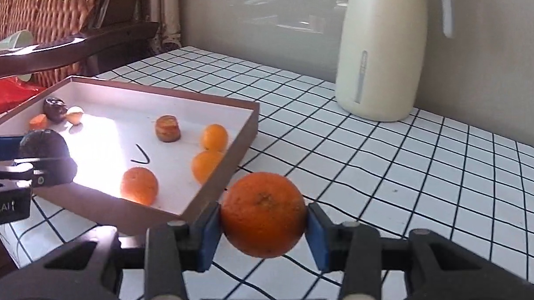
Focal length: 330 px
**Question:** Find the true width of the large orange near x=263, y=207. Answer in cm.
**Answer:** 3.3

**Question:** depth check: the large orange near x=263, y=207 vs the dark wrinkled fruit near x=38, y=142, which is farther
**Answer:** dark wrinkled fruit

**Question:** I want to know how far the cream thermos jug is from the camera. Answer in cm.
**Answer:** 41.9

**Question:** The large orange near x=263, y=207 from the dark wrinkled fruit near x=38, y=142, distance? Answer in cm.
**Answer:** 17.1

